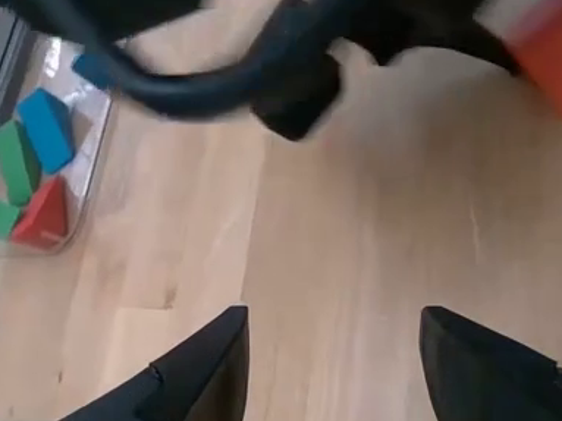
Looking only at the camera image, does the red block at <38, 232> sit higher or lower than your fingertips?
Higher

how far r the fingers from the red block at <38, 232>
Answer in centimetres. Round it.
29 cm

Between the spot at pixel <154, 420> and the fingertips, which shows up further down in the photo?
The spot at pixel <154, 420>

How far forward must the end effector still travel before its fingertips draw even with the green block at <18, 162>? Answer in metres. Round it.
0.29 m

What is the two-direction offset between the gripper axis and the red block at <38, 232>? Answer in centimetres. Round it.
19 cm to the left and 4 cm down

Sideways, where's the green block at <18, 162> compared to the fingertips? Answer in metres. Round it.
0.23 m to the left

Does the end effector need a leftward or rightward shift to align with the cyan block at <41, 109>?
Left

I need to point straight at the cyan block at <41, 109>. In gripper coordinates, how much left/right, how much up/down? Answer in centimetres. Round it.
21 cm to the left and 4 cm up

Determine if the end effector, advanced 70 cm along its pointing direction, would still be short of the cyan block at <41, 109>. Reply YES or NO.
NO

